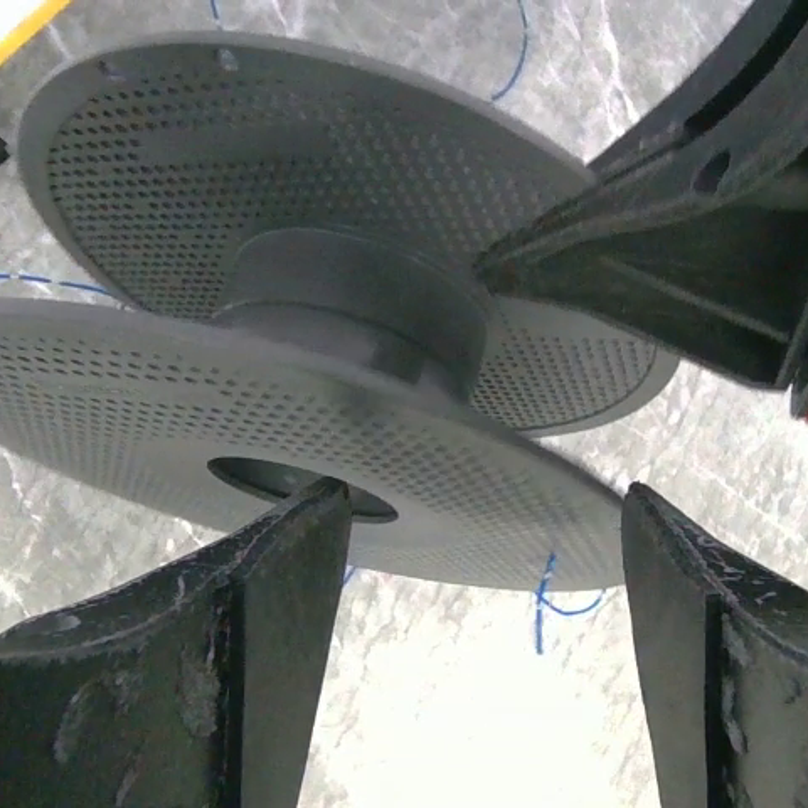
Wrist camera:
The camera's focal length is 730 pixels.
Prompt: Were the grey spool seen at (209, 142) dragged directly away from the gripper, would it drift right or left in this view?
A: right B: left
Response: B

Prompt: Sweeping upward from the bottom border of the picture, would the grey spool seen at (209, 142) be reached before the thin flange seen at (125, 396)?
A: yes B: no
Response: B

Prompt: In OpenGL-style texture coordinates with v = 0 at the bottom of the image, which has the greater v, the grey spool seen at (209, 142) or the thin flange seen at (125, 396)?
A: the thin flange B: the grey spool
Response: B

